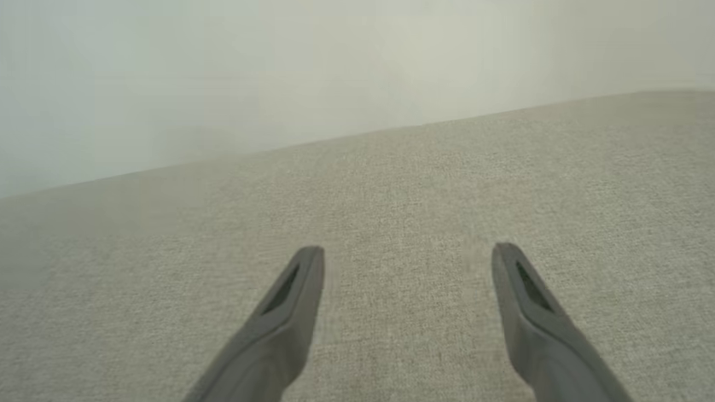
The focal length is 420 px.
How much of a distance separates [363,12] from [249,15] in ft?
0.421

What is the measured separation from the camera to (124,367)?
18.4 cm

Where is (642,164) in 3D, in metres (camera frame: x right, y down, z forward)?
(0.173, -0.024, 0.234)

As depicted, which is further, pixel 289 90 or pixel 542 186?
pixel 289 90

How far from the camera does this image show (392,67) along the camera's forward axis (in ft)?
1.730

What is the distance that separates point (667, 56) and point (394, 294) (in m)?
0.527

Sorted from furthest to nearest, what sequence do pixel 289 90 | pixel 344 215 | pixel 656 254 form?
pixel 289 90 > pixel 344 215 > pixel 656 254

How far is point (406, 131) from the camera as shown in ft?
1.190

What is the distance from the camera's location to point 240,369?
7.5cm

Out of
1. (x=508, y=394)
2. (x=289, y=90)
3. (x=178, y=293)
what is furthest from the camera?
(x=289, y=90)

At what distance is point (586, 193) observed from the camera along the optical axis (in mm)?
217

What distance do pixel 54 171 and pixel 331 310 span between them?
610mm

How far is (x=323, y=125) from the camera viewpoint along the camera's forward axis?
1.868 ft

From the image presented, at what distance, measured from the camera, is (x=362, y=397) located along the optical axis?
0.476 feet

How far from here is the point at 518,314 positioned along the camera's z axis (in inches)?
3.22

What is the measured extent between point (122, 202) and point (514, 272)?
320 mm

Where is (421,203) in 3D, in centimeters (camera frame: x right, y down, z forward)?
(3.7, 0.1, 24.2)

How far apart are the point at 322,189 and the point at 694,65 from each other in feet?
1.694

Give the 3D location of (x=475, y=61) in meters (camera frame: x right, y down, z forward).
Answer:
(0.145, -0.170, 0.515)

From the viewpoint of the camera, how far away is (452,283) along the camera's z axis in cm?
18.0

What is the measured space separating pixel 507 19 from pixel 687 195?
0.356 metres

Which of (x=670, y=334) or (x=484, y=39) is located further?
(x=484, y=39)

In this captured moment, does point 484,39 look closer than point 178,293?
No
